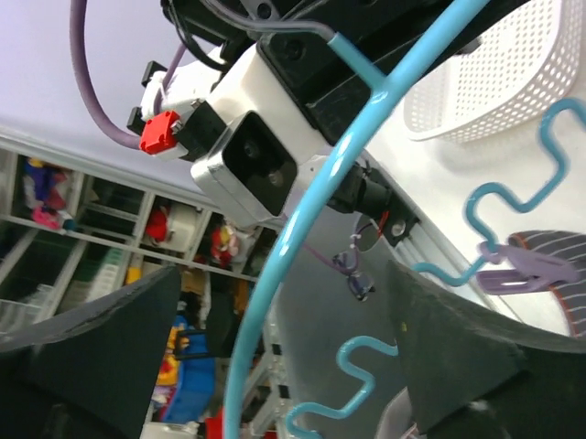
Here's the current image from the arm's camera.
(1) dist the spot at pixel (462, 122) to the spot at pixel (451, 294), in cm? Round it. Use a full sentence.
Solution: A straight line from the spot at pixel (462, 122) to the spot at pixel (451, 294) would be 41 centimeters long.
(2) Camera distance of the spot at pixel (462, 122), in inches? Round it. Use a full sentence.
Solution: The estimated depth of the spot at pixel (462, 122) from the camera is 18 inches.
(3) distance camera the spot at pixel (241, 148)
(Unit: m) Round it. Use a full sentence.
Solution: From the viewpoint of this photo, the spot at pixel (241, 148) is 0.16 meters away.
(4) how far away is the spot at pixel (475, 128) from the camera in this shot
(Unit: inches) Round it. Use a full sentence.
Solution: Relative to the camera, the spot at pixel (475, 128) sits at a depth of 19 inches.
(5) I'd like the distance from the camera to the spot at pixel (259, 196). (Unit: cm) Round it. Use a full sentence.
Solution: In camera coordinates, the spot at pixel (259, 196) has a depth of 16 centimeters.
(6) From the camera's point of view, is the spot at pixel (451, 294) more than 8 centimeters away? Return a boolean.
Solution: true
